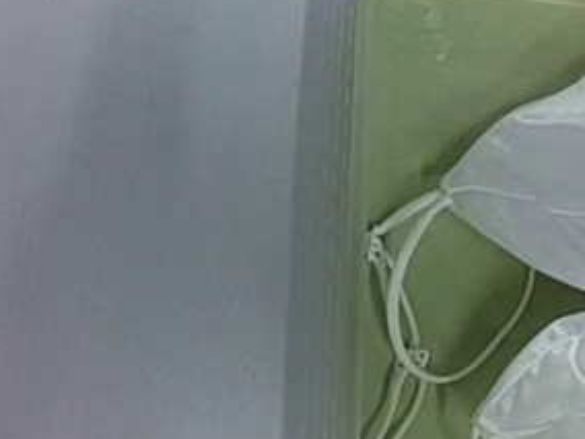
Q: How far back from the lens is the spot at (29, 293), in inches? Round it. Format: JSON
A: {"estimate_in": 11}
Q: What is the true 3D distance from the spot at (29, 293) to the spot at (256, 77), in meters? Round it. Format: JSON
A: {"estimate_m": 0.14}
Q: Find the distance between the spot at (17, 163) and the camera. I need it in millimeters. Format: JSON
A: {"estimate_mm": 302}
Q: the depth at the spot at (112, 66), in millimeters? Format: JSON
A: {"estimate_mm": 313}
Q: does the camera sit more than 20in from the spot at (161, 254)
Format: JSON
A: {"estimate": false}
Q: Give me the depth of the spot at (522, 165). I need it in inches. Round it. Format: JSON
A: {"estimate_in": 11}
